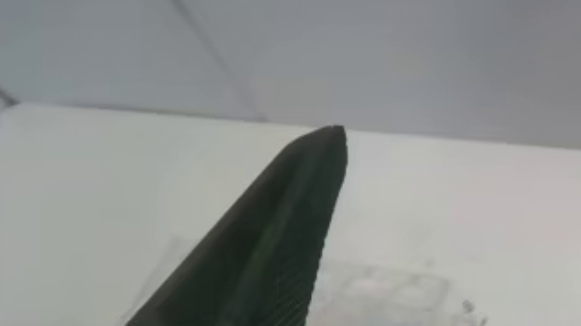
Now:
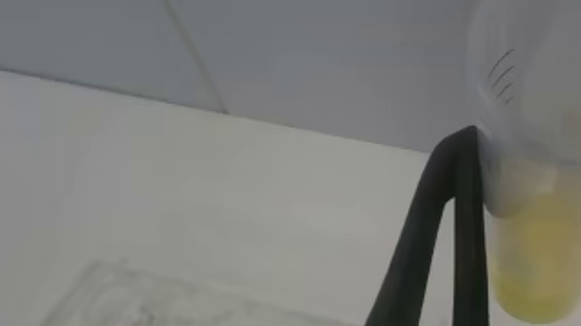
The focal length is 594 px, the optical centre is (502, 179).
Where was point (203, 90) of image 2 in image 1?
[248, 103]
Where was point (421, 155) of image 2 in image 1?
[416, 136]
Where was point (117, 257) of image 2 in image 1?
[199, 235]
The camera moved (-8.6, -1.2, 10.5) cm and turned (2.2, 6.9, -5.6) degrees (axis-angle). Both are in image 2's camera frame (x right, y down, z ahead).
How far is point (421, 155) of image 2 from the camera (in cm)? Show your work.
Same point in image 1: (416, 136)
Lens distortion: small
Corrected for the turn = (416, 136) rotated by (-2.2, -6.9, 5.6) degrees = (345, 146)
Shift in x = 345 − 421 = -76 px
Pixels from centre = 345 − 502 = -157 px
Depth = (focal length × move right − pixels from centre × move ahead) / shift = (594 × (-8.6) − (-157) × 10.5) / (-76) = (-5108.4 − (-1648.5)) / (-76) = -3459.9 / (-76) = 45.5 cm
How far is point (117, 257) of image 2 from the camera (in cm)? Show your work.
Same point in image 1: (199, 235)
Lens distortion: small
Corrected for the turn = (199, 235) rotated by (-2.2, -6.9, 5.6) degrees = (96, 227)
Shift in y = 227 − 257 = -30 px
Pixels from centre = 227 − 179 = 48 px
Depth = (focal length × move down − pixels from centre × move ahead) / shift = (594 × (-1.2) − 48 × 10.5) / (-30) = (-712.8 − 504) / (-30) = -1216.8 / (-30) = 40.6 cm
